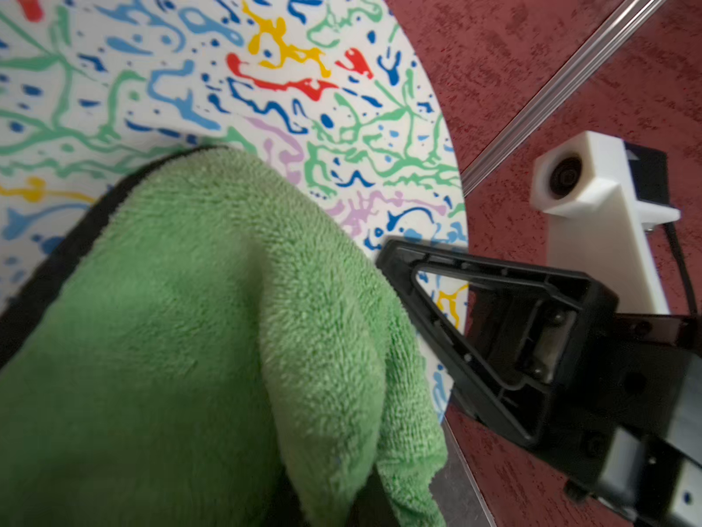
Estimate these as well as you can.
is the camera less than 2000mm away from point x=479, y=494 yep
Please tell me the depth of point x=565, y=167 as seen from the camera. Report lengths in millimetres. Looks like 158mm.
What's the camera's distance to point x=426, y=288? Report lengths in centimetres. About 12.9cm.
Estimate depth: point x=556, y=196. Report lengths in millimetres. That's 160mm.
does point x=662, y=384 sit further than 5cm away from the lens yep
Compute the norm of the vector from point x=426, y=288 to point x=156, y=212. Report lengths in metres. They're about 0.102m apart.
